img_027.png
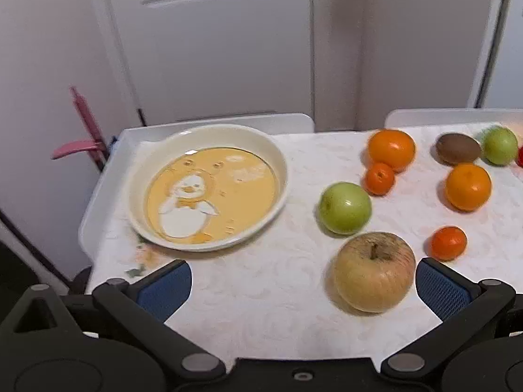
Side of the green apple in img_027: right.
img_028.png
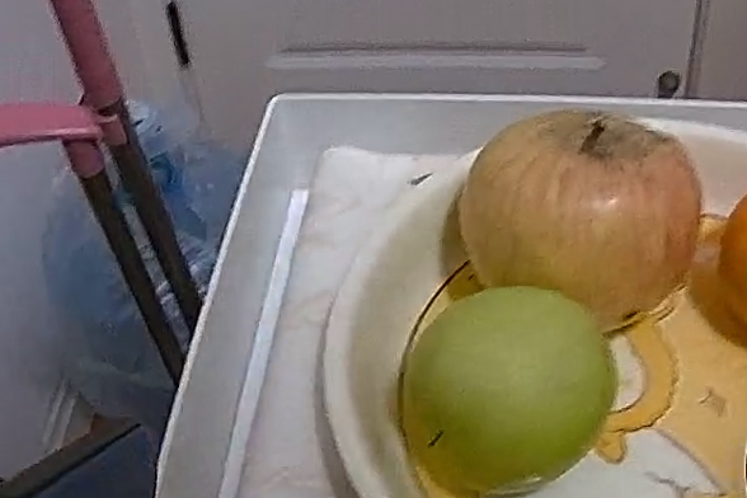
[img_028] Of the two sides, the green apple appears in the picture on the right.
